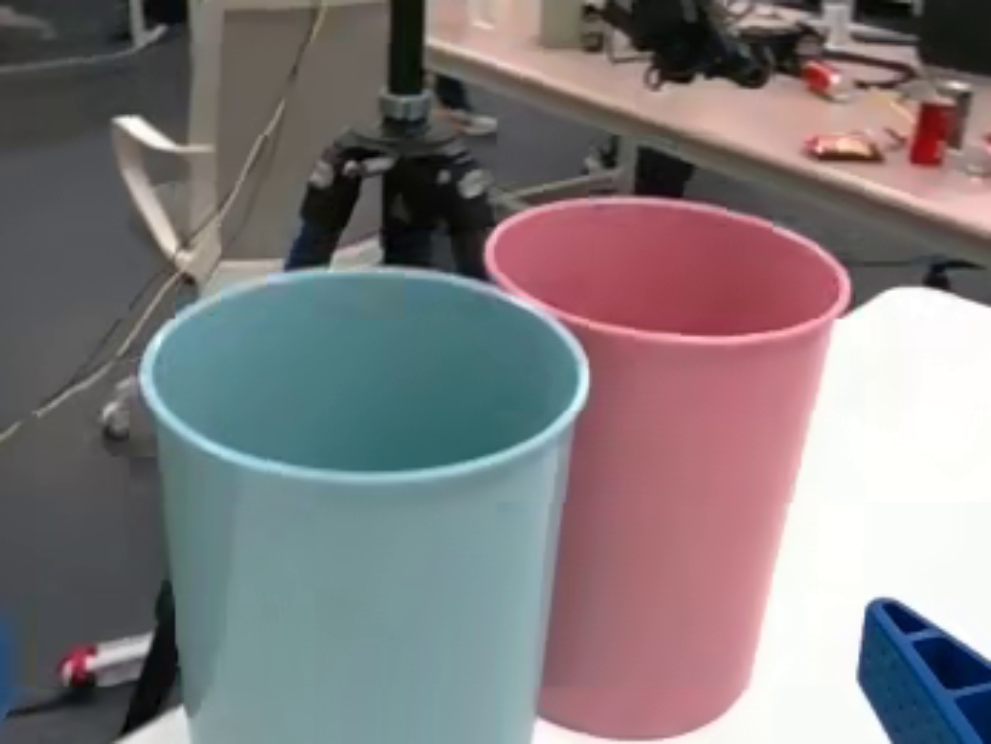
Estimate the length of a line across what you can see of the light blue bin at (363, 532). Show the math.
True size ≈ 14.0 cm
Edges: (176, 597), (550, 597)
Size in the image = 550 - 176 = 374 px
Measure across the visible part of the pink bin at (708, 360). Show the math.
True size ≈ 25.9 cm
Edges: (660, 202), (720, 713)
Size in the image = √((720 - 660)² + (713 - 202)²) = 515 px
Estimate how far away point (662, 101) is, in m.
2.023
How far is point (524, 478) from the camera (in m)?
0.376
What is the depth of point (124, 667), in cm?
168.4
